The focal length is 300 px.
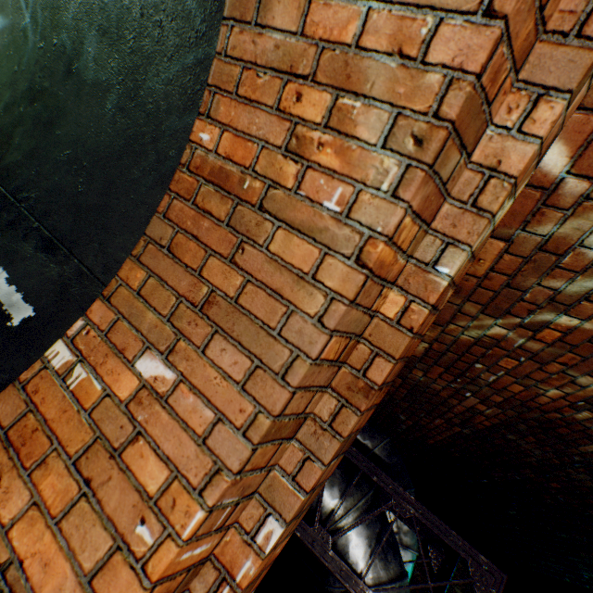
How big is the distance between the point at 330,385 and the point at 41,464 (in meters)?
0.80

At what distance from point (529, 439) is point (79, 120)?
499cm

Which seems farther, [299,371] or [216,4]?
[216,4]

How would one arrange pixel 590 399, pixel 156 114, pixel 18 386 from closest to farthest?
pixel 18 386 < pixel 156 114 < pixel 590 399

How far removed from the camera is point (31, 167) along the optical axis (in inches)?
99.2

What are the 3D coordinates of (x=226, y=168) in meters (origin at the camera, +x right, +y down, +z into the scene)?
(-0.20, -0.37, 0.86)

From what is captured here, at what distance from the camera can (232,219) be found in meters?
0.84

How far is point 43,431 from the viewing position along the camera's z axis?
807mm

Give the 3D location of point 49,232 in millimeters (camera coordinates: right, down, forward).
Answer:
(-1812, -473, 2176)

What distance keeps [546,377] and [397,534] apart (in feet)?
6.60

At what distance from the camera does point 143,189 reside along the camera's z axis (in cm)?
200

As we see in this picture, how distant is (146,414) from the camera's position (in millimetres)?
782

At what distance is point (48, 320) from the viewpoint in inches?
71.7

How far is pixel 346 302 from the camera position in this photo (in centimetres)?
69

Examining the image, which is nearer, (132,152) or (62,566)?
(62,566)

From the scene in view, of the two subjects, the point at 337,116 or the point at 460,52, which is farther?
the point at 337,116

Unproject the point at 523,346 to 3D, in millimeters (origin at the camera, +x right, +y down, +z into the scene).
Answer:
(1586, 354, 2076)

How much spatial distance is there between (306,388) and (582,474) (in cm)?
368

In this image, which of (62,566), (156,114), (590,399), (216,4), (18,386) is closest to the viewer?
(62,566)

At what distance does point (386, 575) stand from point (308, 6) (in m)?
2.90

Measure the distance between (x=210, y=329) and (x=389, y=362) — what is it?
1.77 feet

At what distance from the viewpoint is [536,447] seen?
2.99 meters

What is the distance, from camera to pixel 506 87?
700 millimetres
